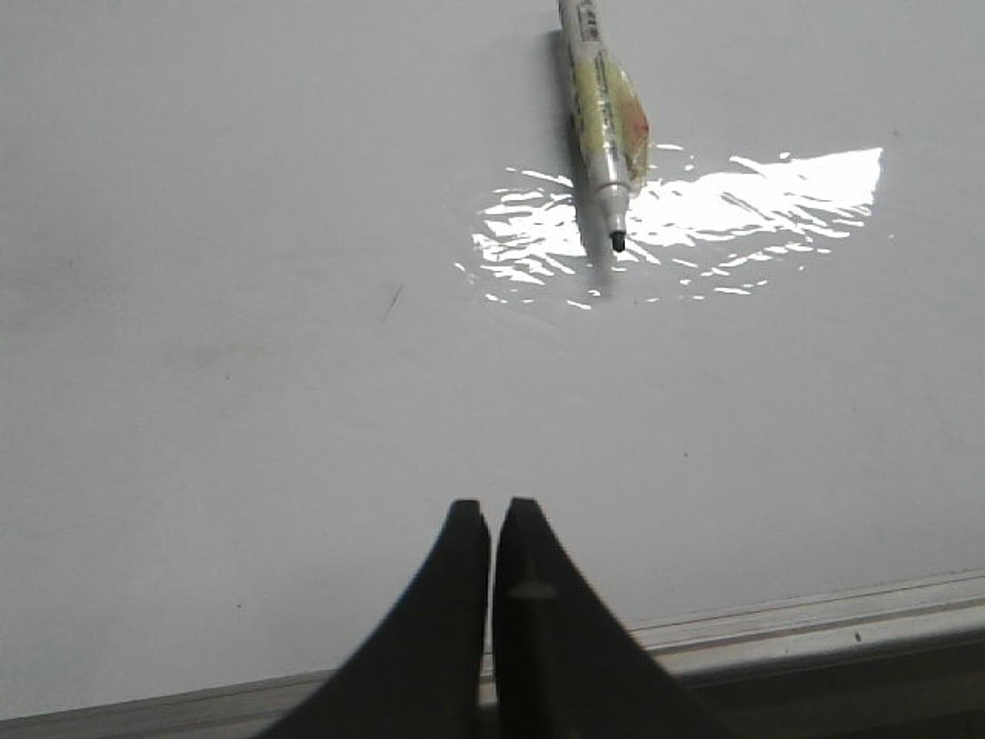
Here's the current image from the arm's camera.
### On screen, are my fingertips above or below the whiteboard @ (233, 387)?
below

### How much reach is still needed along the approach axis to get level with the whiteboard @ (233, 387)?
6.1 inches

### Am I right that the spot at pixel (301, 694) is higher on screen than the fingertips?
no

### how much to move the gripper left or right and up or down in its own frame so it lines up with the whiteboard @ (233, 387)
3.6 inches to the left, 1.6 inches down

